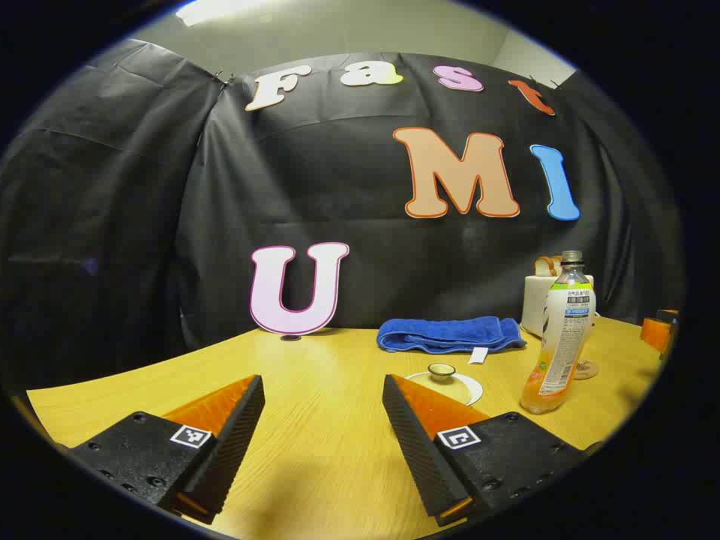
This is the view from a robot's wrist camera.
[request] Estimate how far the spot at pixel (320, 268) lies from the spot at pixel (348, 274) in the physical scene. [mm] Leave out the unit.
[reply] 89
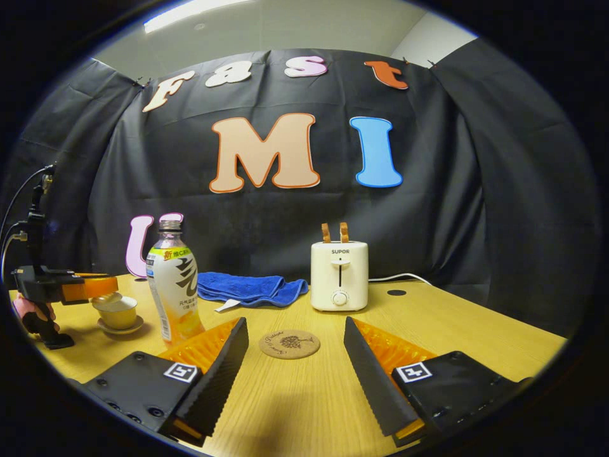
[request] Estimate how far the spot at pixel (457, 169) lies from the spot at pixel (137, 302) in the physical scene. [mm] Leave out the unit.
[reply] 1242
